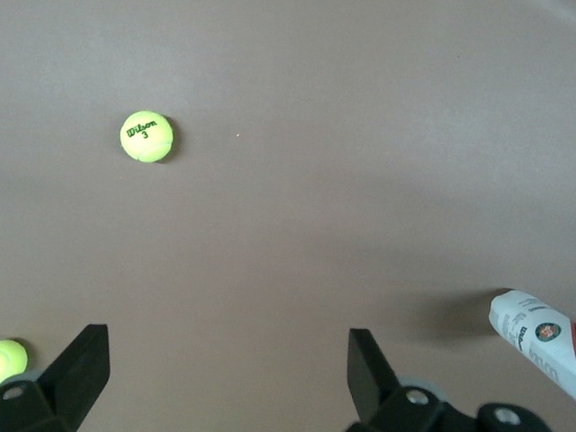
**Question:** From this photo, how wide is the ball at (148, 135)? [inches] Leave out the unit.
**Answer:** 2.7

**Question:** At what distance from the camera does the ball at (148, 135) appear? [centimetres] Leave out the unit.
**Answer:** 52.6

